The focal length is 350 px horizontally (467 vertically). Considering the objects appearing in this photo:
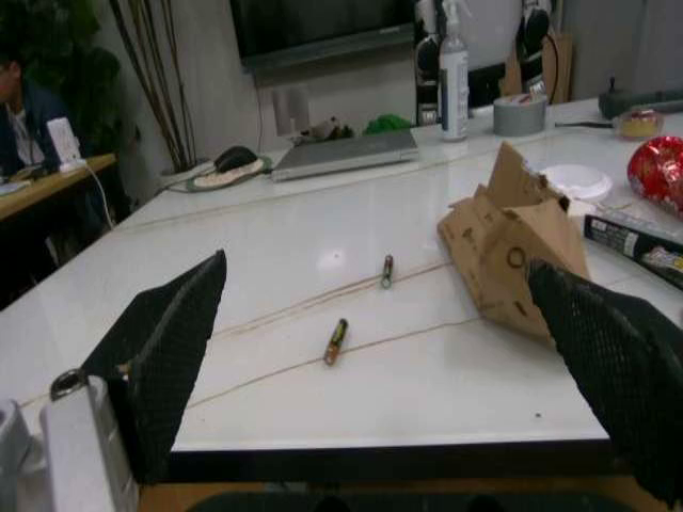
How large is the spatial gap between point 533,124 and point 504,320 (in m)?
0.546

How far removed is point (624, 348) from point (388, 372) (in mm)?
217

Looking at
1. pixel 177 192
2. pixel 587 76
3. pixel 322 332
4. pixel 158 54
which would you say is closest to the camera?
pixel 322 332

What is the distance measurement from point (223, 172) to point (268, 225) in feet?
1.220

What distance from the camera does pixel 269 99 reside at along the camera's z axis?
8.315 feet

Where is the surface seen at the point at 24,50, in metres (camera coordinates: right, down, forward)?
(-1.864, -0.925, 2.019)

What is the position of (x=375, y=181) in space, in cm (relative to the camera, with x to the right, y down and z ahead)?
(6.8, -10.7, 64.1)

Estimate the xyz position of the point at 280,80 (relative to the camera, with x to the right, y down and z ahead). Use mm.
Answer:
(-422, -967, 2486)

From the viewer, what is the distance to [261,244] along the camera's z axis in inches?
20.27

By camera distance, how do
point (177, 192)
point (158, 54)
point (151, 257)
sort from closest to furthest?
point (151, 257)
point (177, 192)
point (158, 54)

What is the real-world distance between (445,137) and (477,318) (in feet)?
1.690

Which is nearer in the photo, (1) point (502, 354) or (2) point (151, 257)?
(1) point (502, 354)

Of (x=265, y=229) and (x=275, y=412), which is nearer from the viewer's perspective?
(x=275, y=412)

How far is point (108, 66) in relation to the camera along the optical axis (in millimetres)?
2338

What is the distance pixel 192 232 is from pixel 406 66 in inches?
86.78

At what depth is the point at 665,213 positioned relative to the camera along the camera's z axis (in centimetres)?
39.3

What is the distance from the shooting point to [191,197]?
0.766 metres

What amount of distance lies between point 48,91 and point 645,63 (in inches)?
109.72

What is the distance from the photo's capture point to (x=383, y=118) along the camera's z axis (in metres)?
2.289

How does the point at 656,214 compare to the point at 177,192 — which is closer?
the point at 656,214

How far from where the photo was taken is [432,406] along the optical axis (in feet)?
0.838

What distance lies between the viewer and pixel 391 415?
256mm

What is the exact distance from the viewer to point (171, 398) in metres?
0.081
